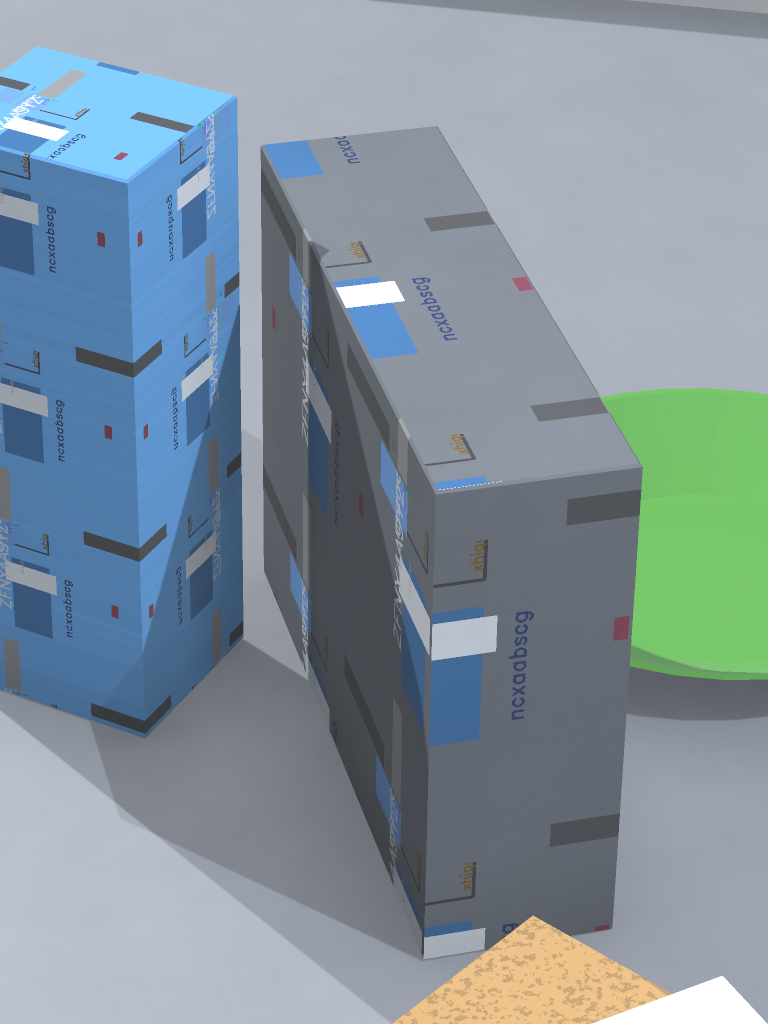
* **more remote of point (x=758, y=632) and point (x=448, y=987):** point (x=758, y=632)
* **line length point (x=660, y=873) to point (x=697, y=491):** 21 cm
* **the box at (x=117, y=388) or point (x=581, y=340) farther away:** point (x=581, y=340)
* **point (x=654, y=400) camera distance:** 122 cm
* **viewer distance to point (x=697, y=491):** 121 cm
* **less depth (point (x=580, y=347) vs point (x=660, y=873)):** point (x=660, y=873)
